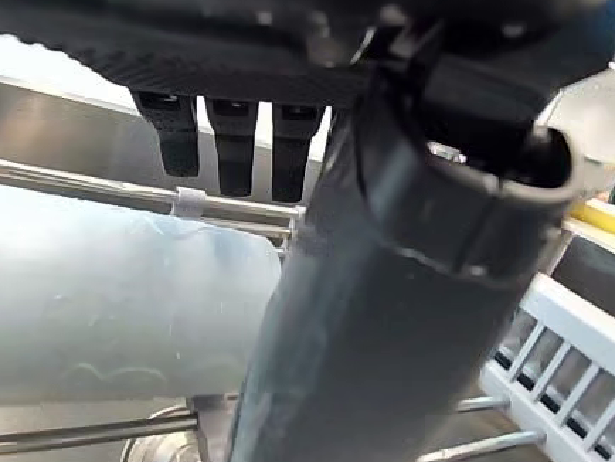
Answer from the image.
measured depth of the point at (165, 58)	7 cm
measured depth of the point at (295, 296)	7 cm
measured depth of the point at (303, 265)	7 cm
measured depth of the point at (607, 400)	24 cm
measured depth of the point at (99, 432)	14 cm
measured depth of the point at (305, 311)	7 cm
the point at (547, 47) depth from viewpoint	5 cm
